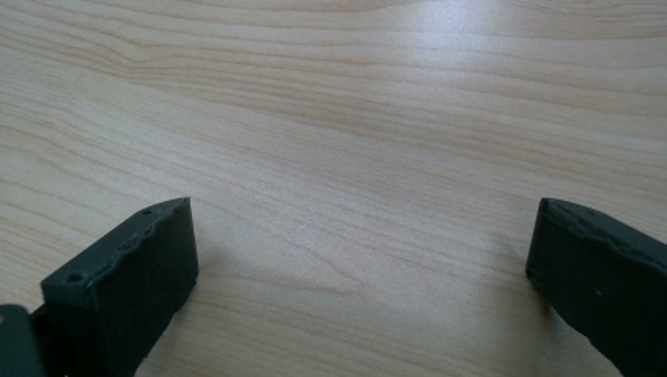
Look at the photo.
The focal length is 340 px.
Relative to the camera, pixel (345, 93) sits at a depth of 125 millimetres.
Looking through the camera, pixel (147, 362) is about 86 millimetres away.
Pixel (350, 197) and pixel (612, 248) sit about 65 millimetres from each other.
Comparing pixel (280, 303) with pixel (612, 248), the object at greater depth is pixel (280, 303).
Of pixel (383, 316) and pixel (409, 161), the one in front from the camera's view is pixel (383, 316).
